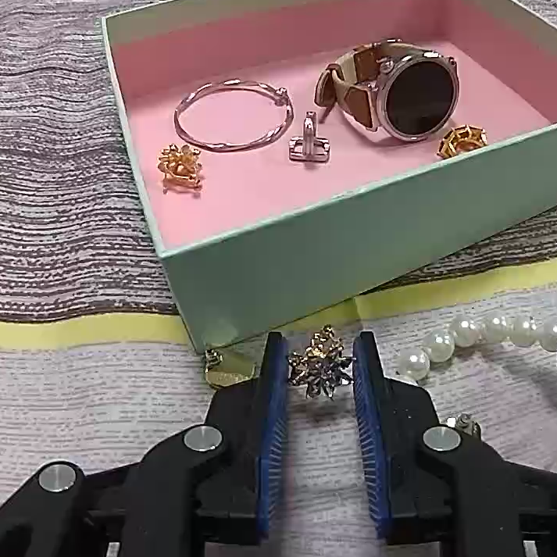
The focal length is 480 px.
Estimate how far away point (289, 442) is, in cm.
12.0
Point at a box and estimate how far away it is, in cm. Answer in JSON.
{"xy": [277, 241], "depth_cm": 11.5}
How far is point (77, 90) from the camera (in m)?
0.226
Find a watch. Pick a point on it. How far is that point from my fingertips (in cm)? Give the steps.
Where the fingertips would meet: at (316, 347), depth ≈ 13.1 cm
Watch: at (394, 86), depth ≈ 18.8 cm
Forward = object depth - fingertip depth = 18.8 - 13.1 = 5.7 cm
Right of the fingertips ≈ 3.2 cm
Down from the fingertips ≈ -9.0 cm
Straight-line distance = sqrt(forward^2 + right^2 + down^2) = sqrt(5.7^2 + 3.2^2 + (-9.0)^2) = 11.1 cm
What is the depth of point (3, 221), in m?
0.159
